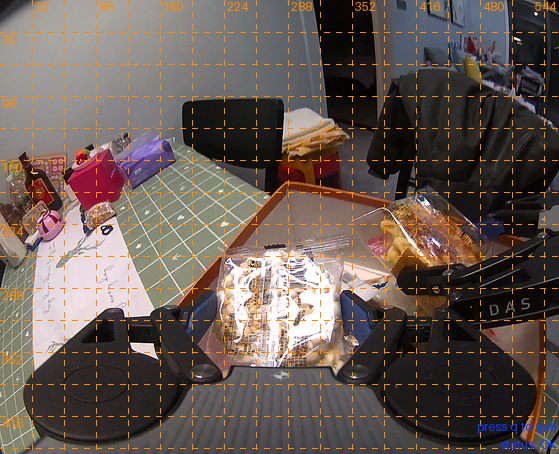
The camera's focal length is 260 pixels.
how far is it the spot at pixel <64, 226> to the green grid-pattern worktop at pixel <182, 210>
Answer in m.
0.440 m
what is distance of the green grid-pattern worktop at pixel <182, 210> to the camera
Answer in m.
0.498 m
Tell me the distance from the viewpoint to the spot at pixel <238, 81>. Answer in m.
0.964 m
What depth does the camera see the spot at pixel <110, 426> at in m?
0.033 m
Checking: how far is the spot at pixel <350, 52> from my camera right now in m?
2.143 m
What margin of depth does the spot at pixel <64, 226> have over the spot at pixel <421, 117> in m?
0.075 m
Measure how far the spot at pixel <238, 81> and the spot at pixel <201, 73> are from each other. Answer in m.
0.176 m
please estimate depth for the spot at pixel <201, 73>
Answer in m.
0.844 m
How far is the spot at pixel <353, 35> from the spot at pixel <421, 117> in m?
2.093 m
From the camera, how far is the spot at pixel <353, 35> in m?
1.828 m
